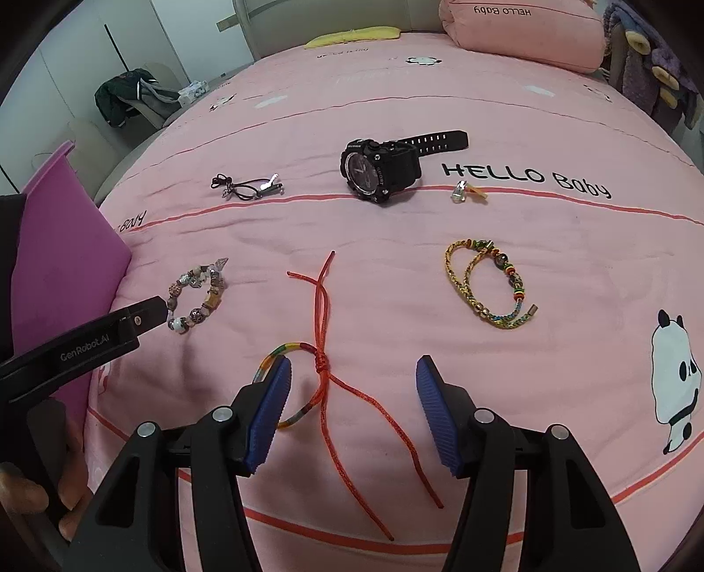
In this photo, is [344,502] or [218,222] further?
[218,222]

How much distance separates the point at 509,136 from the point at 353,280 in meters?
0.266

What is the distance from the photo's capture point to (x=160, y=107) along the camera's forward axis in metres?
0.877

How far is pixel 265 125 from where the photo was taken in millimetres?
366

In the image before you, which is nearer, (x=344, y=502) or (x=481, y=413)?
(x=481, y=413)

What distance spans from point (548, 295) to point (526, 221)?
0.220 ft

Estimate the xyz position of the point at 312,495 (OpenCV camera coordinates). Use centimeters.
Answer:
(-2.1, 9.7, 10.8)

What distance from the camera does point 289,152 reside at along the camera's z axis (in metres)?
0.287

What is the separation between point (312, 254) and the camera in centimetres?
19.1

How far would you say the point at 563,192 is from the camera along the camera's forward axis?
18.1 cm

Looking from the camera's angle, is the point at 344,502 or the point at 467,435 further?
the point at 344,502

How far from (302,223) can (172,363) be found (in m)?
0.153

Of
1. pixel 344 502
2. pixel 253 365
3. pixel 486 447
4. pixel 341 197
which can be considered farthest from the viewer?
pixel 341 197

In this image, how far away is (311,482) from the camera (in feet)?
0.367

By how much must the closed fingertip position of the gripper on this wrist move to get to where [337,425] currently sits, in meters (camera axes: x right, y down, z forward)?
(-0.009, 0.026, -0.004)

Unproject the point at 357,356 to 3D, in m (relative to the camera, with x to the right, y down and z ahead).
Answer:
(0.002, 0.030, 0.144)

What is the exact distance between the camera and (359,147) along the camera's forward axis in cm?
18.3

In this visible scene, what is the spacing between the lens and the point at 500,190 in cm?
19.3

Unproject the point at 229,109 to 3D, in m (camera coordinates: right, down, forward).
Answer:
(-0.315, -0.484, 0.504)

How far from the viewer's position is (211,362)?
161 mm

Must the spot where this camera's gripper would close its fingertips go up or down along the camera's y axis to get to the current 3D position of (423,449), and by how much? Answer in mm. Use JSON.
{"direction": "down", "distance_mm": 34}

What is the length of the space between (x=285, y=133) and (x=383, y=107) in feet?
0.478

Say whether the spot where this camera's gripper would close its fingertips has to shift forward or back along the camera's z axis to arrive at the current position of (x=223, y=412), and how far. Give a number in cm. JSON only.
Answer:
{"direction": "back", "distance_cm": 5.5}

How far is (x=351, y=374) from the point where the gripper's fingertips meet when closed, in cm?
1.0

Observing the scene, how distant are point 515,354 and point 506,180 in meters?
0.163

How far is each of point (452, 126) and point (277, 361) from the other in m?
0.315

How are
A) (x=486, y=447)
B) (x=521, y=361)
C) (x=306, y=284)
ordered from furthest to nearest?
1. (x=306, y=284)
2. (x=521, y=361)
3. (x=486, y=447)
